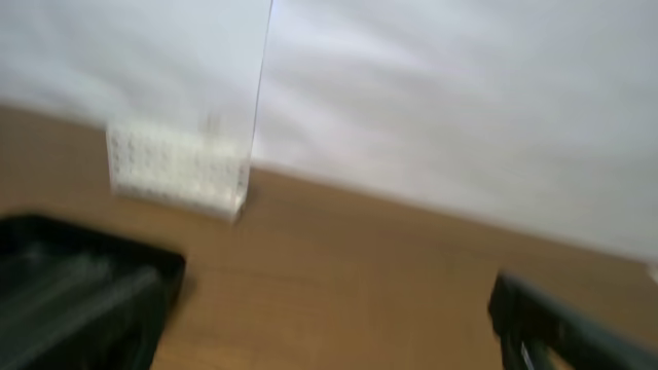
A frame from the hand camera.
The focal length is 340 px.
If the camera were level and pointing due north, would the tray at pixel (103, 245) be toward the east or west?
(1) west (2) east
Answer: (1) west
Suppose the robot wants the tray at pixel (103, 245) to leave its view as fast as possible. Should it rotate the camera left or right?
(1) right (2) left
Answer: (1) right
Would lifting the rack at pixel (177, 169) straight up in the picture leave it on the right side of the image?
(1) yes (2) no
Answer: (2) no
